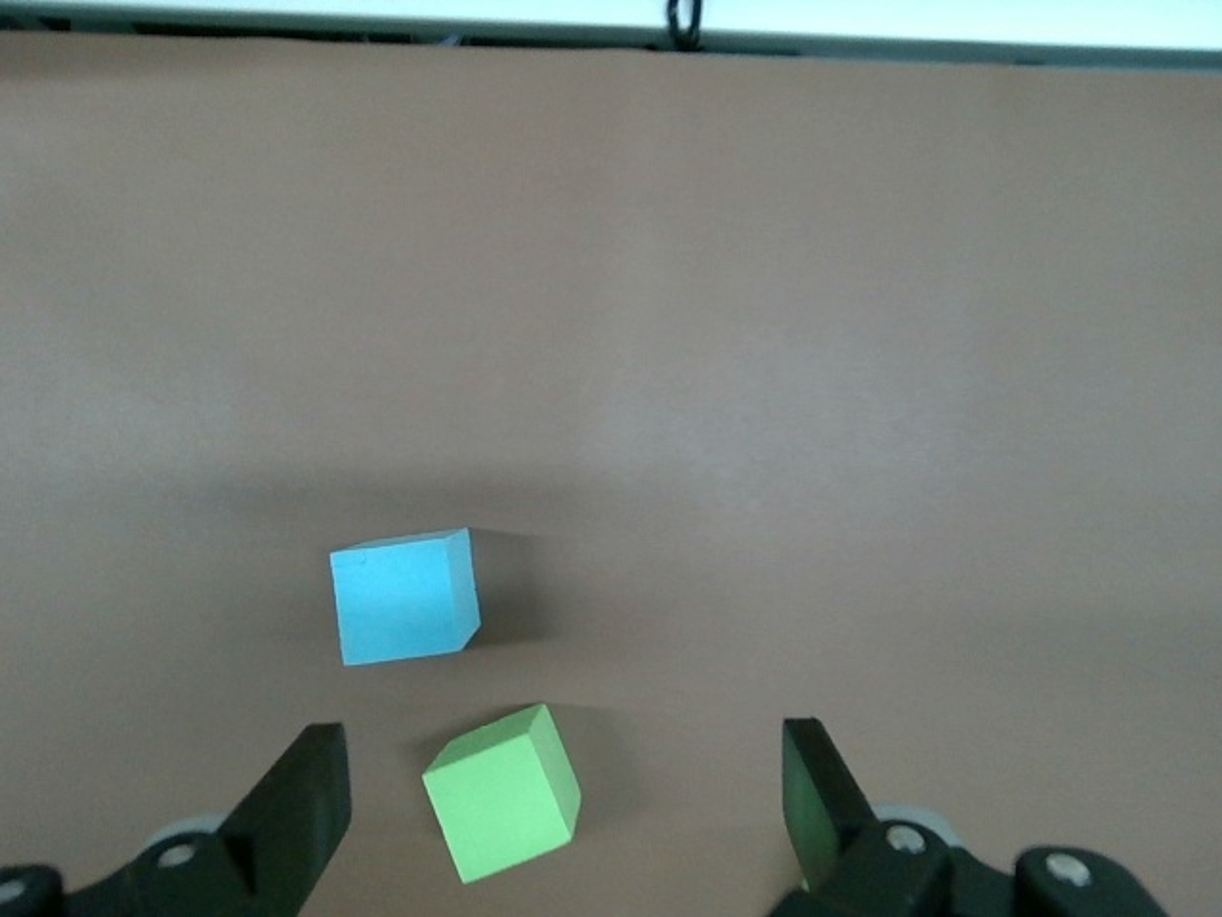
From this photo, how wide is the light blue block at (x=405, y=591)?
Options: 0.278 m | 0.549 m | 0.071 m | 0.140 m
0.071 m
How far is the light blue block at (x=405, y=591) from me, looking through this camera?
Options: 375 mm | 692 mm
375 mm
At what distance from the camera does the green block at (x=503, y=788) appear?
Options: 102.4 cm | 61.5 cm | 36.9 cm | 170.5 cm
36.9 cm
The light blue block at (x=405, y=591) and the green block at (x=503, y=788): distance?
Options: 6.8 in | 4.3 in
4.3 in
